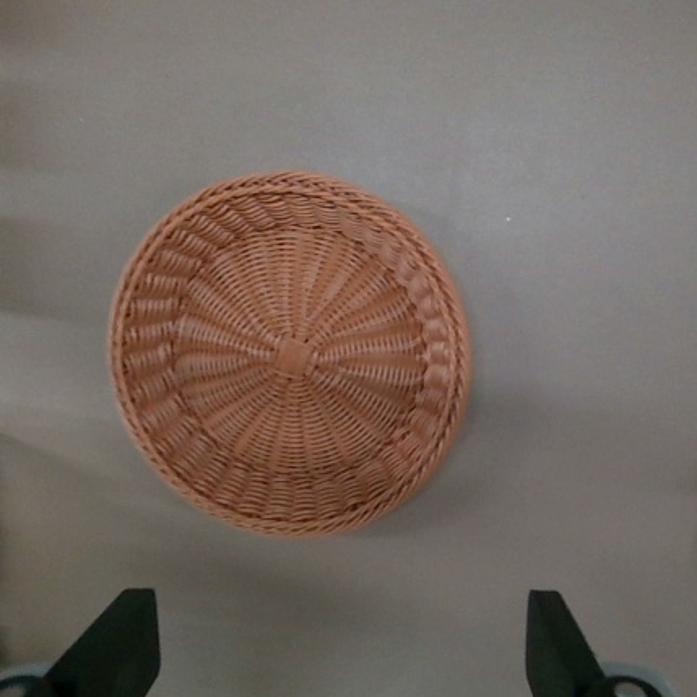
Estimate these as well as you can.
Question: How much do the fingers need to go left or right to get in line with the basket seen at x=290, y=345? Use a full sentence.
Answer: To line the gripper up with the basket, it needs to move 7.5 centimeters to the left.

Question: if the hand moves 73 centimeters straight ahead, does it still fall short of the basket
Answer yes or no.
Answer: No

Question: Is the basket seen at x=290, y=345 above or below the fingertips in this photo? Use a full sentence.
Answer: In the photo, the basket seen at x=290, y=345 is above the fingertips.

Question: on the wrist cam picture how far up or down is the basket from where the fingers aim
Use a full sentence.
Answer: In the wrist camera image, the vertical offset of the basket from the gripper's pointing line is 3.4 centimeters up.

